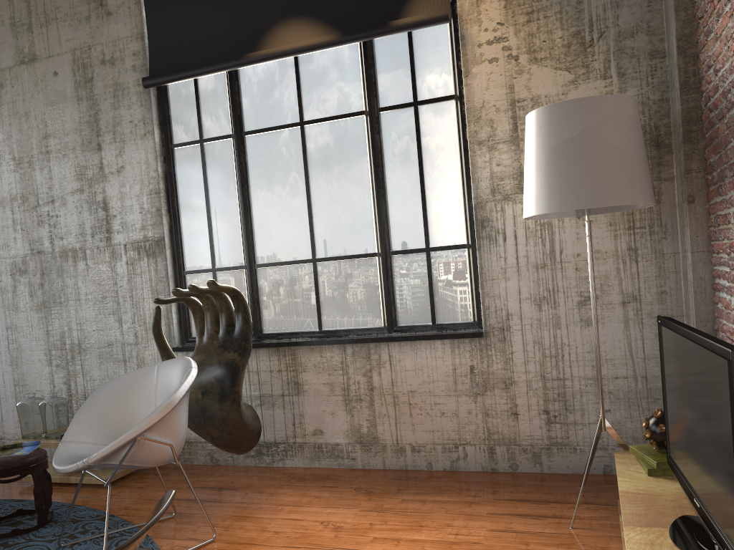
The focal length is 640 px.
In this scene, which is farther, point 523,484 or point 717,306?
point 523,484

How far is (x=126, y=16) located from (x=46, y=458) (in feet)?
11.4

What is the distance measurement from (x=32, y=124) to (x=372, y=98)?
3.09m

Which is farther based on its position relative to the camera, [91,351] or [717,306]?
[91,351]

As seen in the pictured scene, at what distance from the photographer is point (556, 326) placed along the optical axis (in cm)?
418

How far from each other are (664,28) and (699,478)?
2.83m

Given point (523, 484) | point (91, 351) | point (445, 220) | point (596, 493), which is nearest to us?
point (596, 493)

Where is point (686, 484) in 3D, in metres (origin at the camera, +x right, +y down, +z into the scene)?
(1.25, 0.74, 2.50)

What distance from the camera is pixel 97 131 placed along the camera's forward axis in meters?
5.30

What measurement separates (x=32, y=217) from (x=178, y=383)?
9.44 ft

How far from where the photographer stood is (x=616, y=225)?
402 cm

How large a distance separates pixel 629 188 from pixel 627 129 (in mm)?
311

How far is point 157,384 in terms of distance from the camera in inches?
153

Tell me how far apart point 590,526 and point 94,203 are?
4484 mm

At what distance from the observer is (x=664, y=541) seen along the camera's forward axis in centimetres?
237

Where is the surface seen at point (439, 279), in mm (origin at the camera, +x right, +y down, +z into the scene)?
(514, -113, 4532)

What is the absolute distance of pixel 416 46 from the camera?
14.7 feet

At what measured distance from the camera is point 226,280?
5106 millimetres

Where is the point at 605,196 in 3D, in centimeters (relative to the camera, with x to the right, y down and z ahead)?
(119, -50, 318)

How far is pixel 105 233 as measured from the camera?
534 cm

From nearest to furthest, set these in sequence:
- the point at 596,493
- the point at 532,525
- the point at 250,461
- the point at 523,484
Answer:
1. the point at 532,525
2. the point at 596,493
3. the point at 523,484
4. the point at 250,461

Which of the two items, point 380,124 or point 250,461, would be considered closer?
point 380,124

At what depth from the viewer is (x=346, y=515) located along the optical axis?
3.82m
